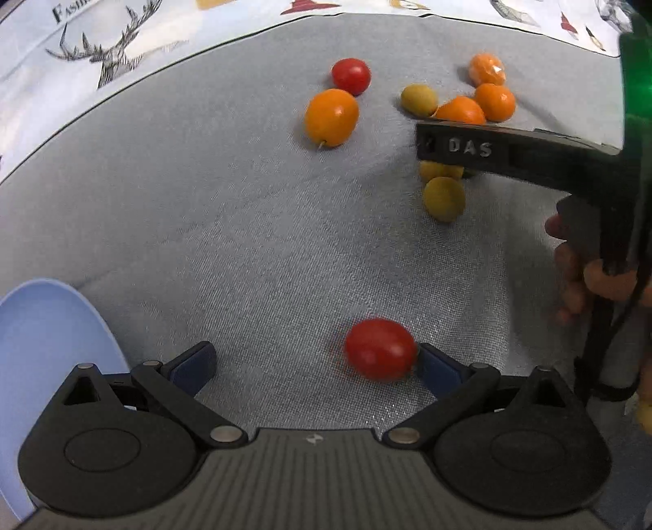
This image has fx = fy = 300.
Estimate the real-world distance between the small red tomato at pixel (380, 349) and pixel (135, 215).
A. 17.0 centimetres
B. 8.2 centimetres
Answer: A
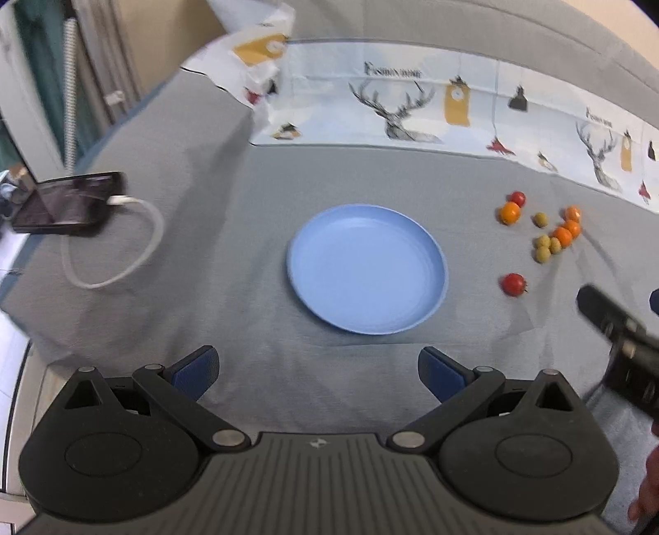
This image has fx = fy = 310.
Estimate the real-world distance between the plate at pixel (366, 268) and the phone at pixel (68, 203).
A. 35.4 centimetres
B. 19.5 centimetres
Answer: A
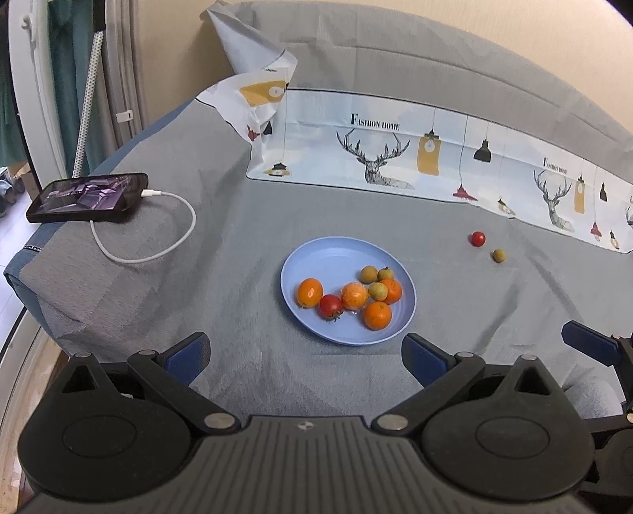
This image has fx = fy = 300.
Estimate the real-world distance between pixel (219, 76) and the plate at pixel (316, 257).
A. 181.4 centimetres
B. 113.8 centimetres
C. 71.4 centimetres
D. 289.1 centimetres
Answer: C
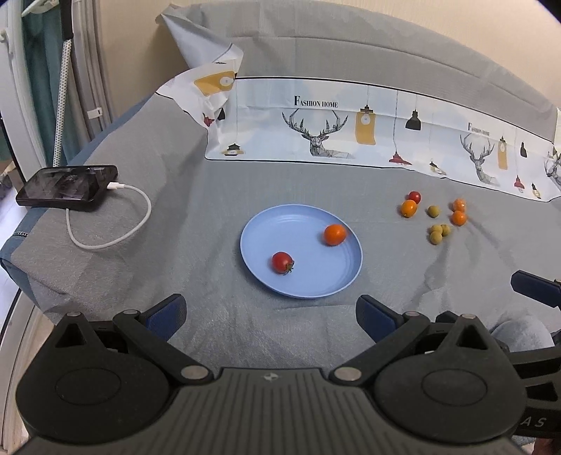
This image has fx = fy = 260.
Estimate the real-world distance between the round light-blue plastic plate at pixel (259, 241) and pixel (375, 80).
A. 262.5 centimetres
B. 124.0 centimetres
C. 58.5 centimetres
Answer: C
